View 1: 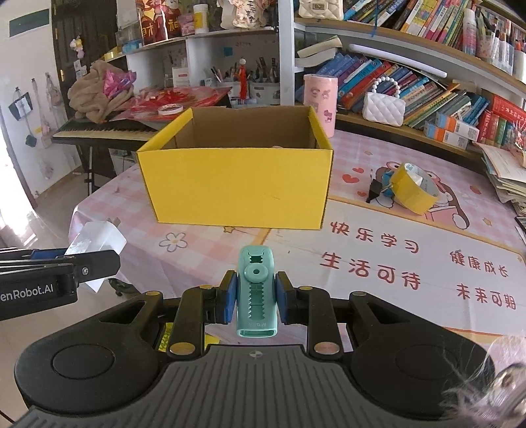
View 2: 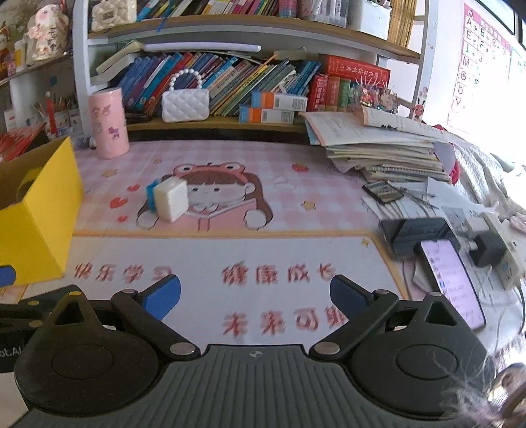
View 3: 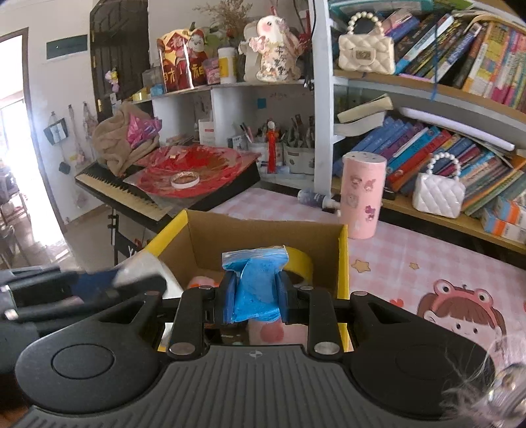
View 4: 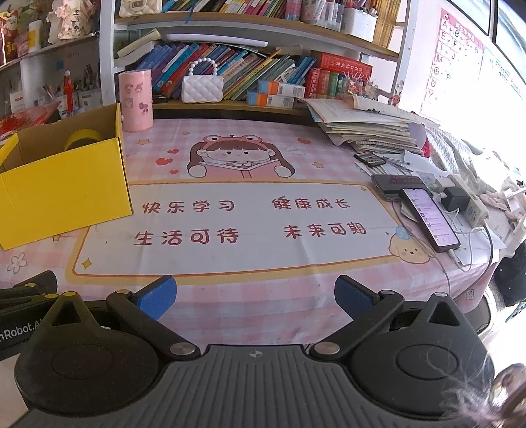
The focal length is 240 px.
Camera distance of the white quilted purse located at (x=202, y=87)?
643 millimeters.
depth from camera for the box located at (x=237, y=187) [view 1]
298 millimeters.
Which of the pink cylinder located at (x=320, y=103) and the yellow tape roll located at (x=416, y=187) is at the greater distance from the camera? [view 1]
The pink cylinder.
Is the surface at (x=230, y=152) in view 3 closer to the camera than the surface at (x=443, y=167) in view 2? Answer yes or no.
No.
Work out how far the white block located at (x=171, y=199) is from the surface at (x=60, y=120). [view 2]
770 millimeters.
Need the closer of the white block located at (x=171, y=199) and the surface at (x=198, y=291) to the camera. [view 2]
The surface at (x=198, y=291).
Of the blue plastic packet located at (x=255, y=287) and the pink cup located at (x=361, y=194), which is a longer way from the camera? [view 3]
The pink cup.
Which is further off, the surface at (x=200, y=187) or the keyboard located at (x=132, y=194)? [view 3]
The keyboard located at (x=132, y=194).
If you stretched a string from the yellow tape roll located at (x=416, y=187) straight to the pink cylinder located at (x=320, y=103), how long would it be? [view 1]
333 millimeters.
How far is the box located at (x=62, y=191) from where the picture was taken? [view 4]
242 millimeters.
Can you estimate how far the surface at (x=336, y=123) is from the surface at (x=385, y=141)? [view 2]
113 millimeters.
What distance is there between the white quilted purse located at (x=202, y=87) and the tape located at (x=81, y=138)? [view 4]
415 millimeters.
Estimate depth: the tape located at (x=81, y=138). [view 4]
344 millimeters.
